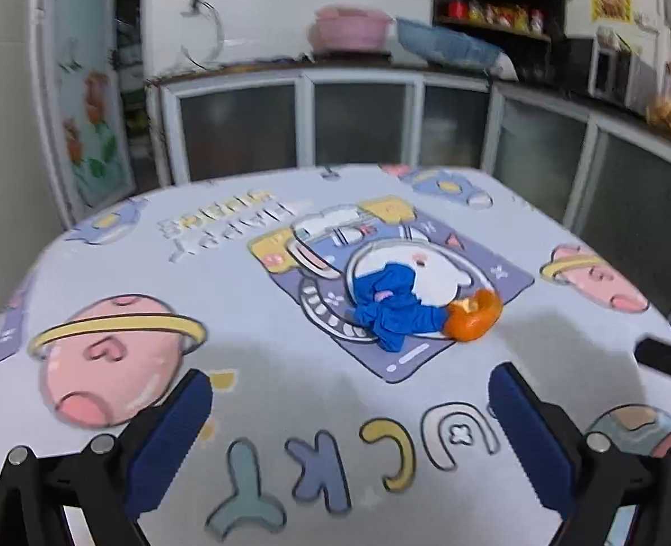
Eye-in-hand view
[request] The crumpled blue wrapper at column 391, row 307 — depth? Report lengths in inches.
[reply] 11.5 inches
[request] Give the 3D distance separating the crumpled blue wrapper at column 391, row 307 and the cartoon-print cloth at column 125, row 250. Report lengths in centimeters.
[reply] 33.6 centimeters
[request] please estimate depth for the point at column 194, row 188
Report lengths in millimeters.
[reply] 539 millimeters
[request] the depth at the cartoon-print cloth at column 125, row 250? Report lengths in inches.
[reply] 15.2 inches
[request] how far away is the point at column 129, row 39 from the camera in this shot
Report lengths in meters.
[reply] 1.652 meters
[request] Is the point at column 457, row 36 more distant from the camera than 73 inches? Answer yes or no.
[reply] no
